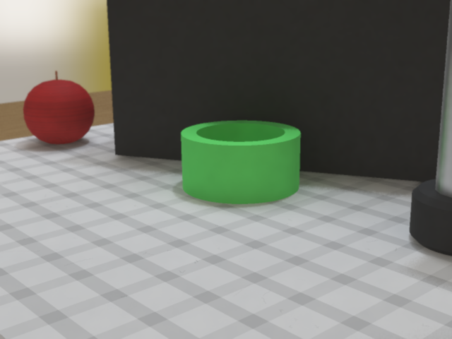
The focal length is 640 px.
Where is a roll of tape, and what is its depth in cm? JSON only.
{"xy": [241, 162], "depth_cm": 50.4}
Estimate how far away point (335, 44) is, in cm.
55.7
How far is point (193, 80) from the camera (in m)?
0.612
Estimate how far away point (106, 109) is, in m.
4.788
